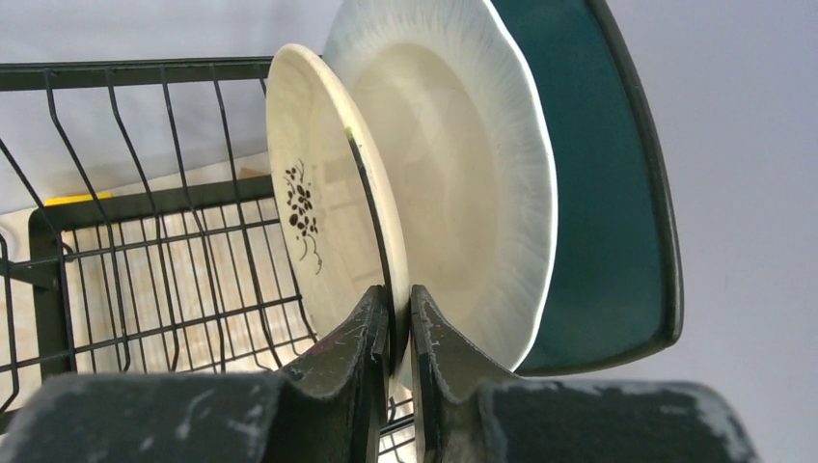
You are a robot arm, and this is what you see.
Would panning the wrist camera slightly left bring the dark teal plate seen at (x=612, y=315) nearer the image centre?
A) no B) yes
A
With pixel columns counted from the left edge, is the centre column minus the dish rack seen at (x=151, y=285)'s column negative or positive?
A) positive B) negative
A
